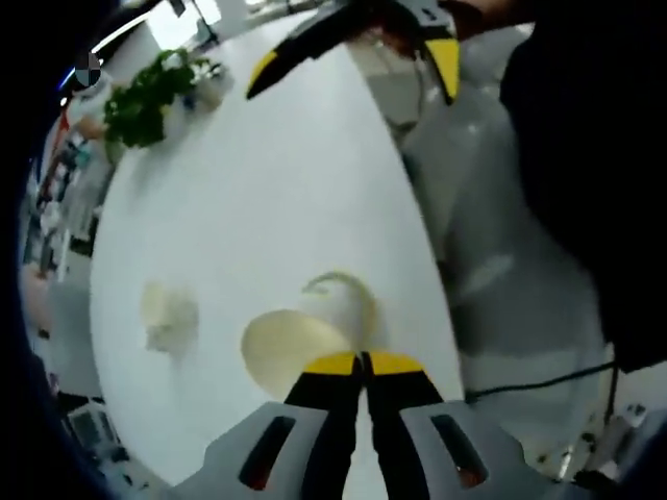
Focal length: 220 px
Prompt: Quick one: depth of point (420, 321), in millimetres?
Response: Depth: 258 mm.

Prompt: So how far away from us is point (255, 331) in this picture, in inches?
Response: Roughly 4.0 in from the viewpoint.

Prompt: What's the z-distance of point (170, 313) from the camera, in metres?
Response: Maybe 0.233 m.

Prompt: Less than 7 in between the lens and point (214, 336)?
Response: no

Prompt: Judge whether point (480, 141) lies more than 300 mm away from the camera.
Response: no

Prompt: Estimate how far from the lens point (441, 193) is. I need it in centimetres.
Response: Depth: 28.3 cm.

